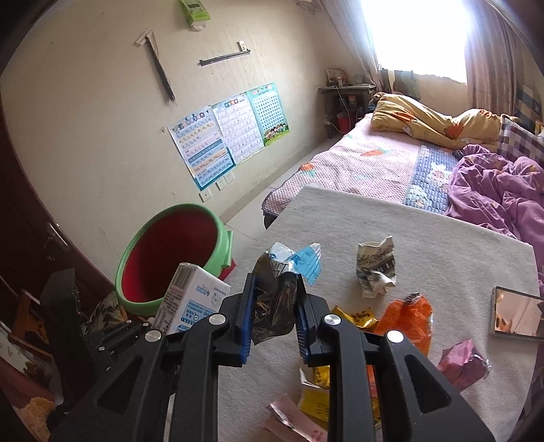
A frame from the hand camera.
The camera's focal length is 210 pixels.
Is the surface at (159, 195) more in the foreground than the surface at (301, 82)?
yep
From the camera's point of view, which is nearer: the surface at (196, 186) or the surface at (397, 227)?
the surface at (397, 227)
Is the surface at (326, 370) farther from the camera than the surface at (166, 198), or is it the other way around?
the surface at (166, 198)
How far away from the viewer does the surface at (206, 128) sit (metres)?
1.4 meters
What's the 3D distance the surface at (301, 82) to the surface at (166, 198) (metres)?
1.8 meters
